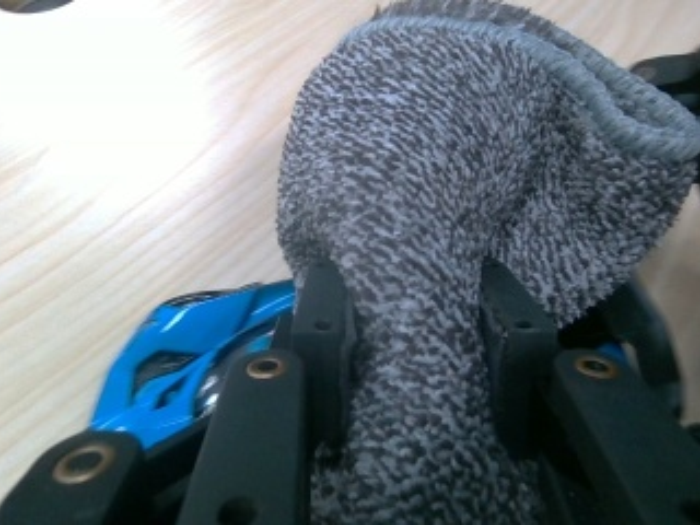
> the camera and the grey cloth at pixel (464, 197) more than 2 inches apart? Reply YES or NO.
YES.
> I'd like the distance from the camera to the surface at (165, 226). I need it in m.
0.177 meters.
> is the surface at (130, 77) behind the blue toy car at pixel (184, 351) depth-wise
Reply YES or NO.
YES.
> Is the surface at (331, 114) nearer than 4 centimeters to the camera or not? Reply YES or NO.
NO.
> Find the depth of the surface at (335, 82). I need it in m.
0.106 meters.
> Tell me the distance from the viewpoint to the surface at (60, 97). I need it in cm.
21.2 centimeters.
